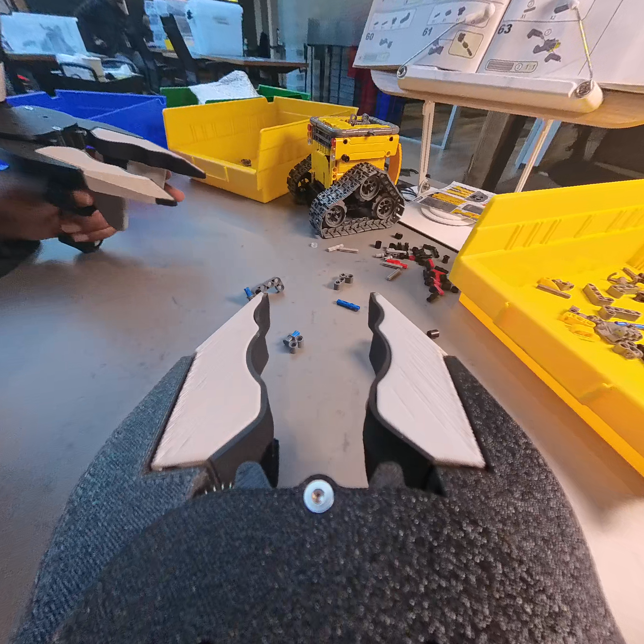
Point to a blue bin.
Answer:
[104, 108]

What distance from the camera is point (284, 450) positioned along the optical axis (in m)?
0.171

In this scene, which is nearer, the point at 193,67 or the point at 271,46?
the point at 193,67

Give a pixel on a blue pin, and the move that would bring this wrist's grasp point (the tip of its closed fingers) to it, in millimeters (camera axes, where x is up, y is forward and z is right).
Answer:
(347, 305), offset (2, 113, 26)

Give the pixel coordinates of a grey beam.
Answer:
(268, 286)

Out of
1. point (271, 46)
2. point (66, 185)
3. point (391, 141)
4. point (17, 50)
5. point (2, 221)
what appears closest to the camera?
point (66, 185)

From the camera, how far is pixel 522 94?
264mm

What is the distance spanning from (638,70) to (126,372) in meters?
0.478

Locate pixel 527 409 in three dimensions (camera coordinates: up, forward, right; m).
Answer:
(-0.064, 0.199, 0.151)

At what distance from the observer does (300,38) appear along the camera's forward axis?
450.2 centimetres

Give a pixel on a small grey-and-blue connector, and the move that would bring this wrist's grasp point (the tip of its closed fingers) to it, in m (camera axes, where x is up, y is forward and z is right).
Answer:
[294, 341], offset (-0.031, 0.073, -0.023)

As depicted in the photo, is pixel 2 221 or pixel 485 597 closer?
pixel 485 597

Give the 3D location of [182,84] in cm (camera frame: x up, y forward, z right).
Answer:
(288.5, 328.5, -169.9)

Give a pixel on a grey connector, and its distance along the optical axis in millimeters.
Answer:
(341, 280), 289 millimeters

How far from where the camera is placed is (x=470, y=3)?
27.8 cm

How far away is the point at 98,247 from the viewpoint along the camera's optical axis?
325 millimetres

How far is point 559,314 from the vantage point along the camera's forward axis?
0.267 metres

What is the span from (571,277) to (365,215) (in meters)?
0.268

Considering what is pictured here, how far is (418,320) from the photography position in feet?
0.857

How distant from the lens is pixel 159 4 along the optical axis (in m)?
3.449

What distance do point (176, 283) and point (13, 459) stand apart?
0.178 metres

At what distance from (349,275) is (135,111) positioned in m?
0.469
